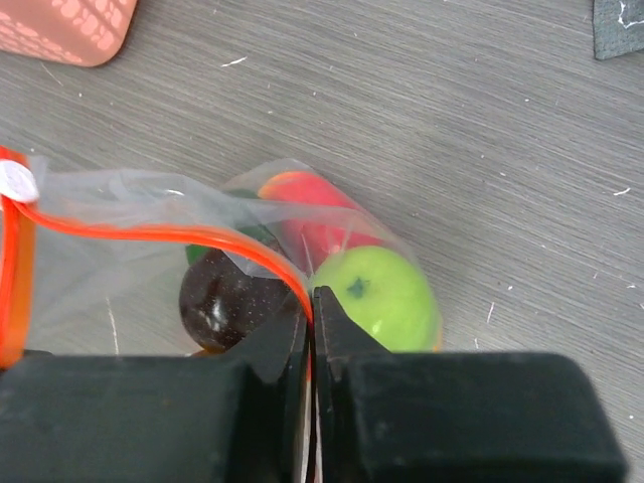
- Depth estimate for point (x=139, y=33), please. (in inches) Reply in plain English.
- The range from the camera to point (x=139, y=33) is 15.0in.
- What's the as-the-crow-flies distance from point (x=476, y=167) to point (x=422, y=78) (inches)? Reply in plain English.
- Point (x=476, y=167) and point (x=422, y=78) sit about 3.5in from each other.
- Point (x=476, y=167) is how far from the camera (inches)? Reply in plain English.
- Looking through the camera, point (x=476, y=167) is about 12.6in away.
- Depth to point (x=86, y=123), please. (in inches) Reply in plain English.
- From where the picture was taken, point (x=86, y=123) is about 15.0in away.
